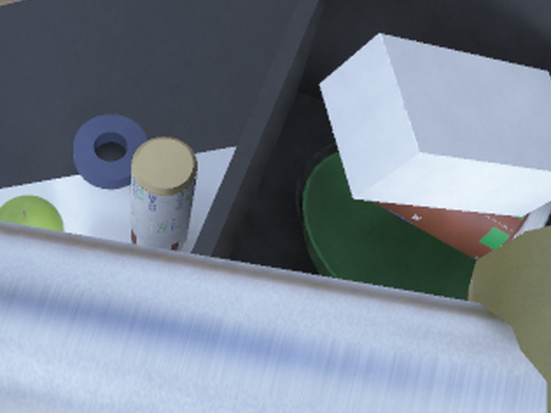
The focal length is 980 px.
**Question:** Assess if the can near (161,193) is at a larger distance from the camera than the box near (450,130). Write 1 for yes and 0 for no.
**Answer:** 1

**Question:** What's the straight distance from the can near (161,193) over to the box near (450,130)? A rough figure will do.
**Answer:** ~23cm

**Question:** Depth reading at the spot at (413,217)? A rough figure will do.
**Answer:** ~79cm

**Question:** Give the depth of the spot at (90,265) relative to the camera. A rough figure will do.
**Answer:** ~28cm

**Question:** which is deeper the spot at (366,242) or the spot at (175,13)
**Answer:** the spot at (175,13)

**Question:** Would the spot at (502,335) be farther from the viewpoint than the spot at (445,245)? Write 1 for yes and 0 for no.
**Answer:** 0

**Question:** If I drew a straight line from the spot at (502,335) to the spot at (366,242), how long would it be? A rough figure will do.
**Answer:** ~61cm

**Question:** Give me the depth of the spot at (278,182). A rough figure will do.
**Answer:** ~93cm

